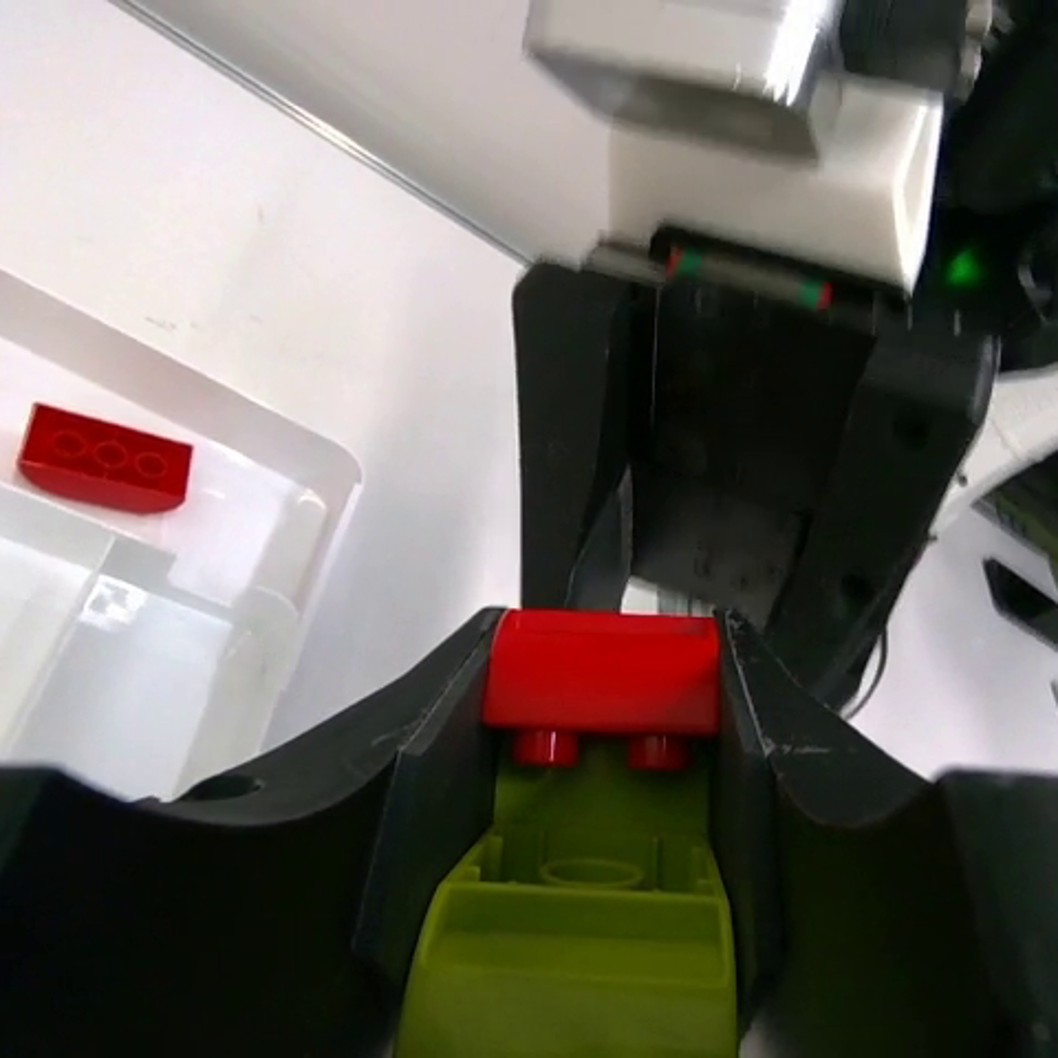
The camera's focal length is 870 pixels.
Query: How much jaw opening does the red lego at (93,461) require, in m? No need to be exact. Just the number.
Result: 0.04
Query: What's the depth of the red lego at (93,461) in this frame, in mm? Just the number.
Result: 366
